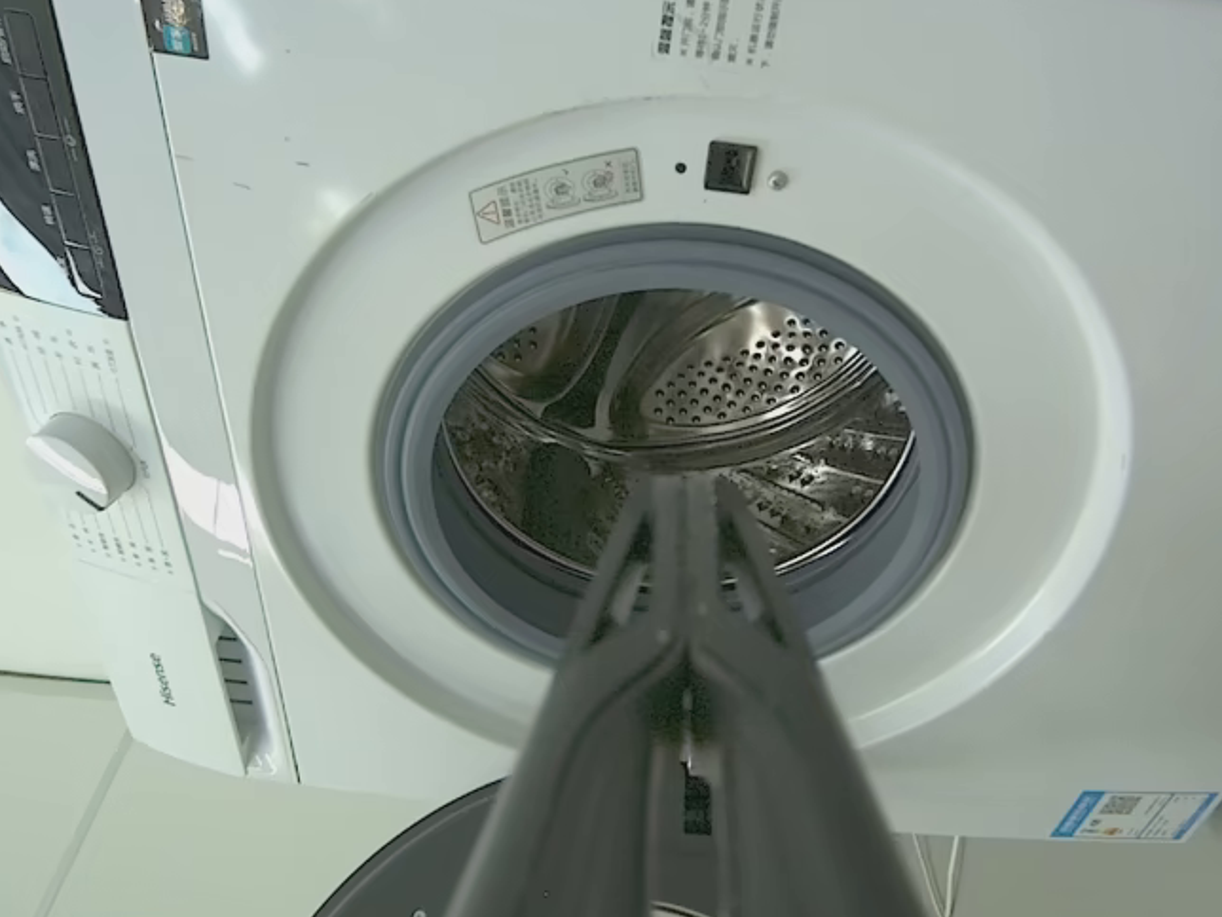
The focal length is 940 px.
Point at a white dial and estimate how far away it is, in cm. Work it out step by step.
Pixel: (84, 460)
Opposite edges: (45, 421), (119, 495)
Apparent span = sqrt((119 - 45)^2 + (495 - 421)^2) = 105 px
True span: about 5.3 cm
Distance from the camera = focal length * true span / apparent span = 940 * 5.3 / 105 = 47.4 cm
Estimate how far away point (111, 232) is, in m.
0.434
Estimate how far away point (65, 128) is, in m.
0.405
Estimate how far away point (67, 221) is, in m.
0.433
